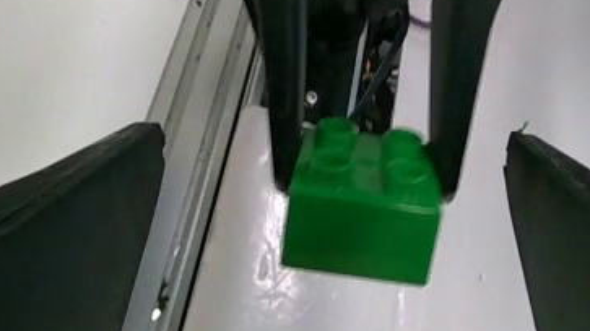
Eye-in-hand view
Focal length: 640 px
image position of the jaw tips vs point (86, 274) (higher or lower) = higher
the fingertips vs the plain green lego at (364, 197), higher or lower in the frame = higher
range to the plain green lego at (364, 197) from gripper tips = 2.2 centimeters
